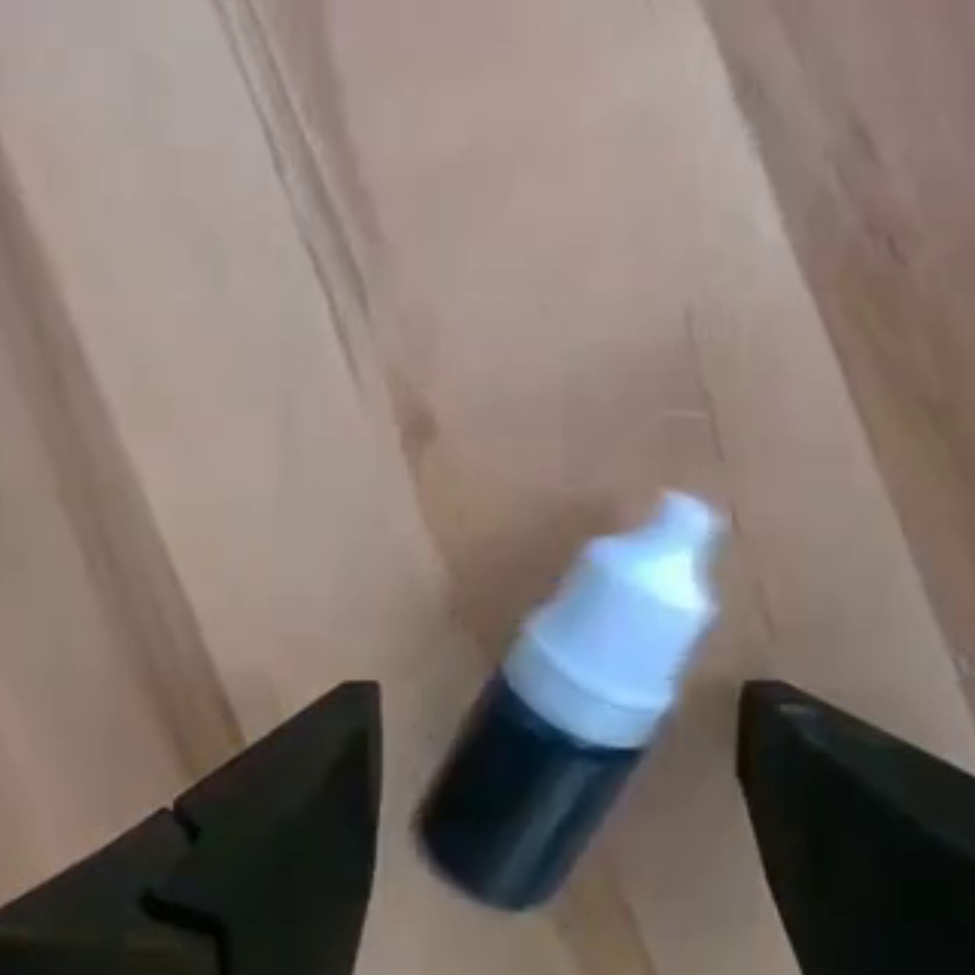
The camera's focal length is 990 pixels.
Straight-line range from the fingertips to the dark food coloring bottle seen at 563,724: 0.7 cm.
